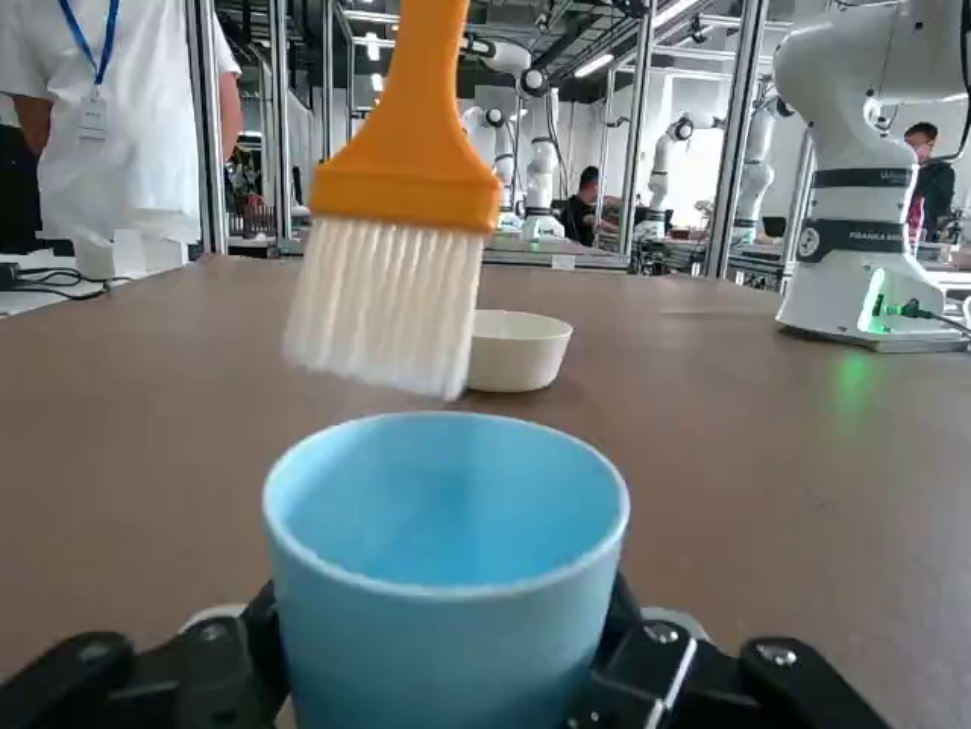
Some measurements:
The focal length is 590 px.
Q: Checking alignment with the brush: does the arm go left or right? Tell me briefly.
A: Left!
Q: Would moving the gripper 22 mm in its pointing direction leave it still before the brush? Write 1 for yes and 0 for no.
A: 0
